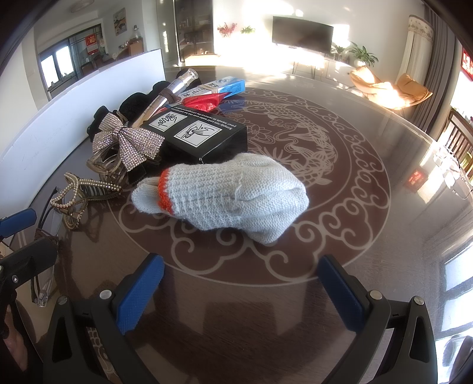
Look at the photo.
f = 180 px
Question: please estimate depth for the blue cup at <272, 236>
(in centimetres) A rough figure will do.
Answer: I can't tell, because I don't see any blue cup.

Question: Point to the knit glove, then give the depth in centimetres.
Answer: <225, 196>, 10 cm

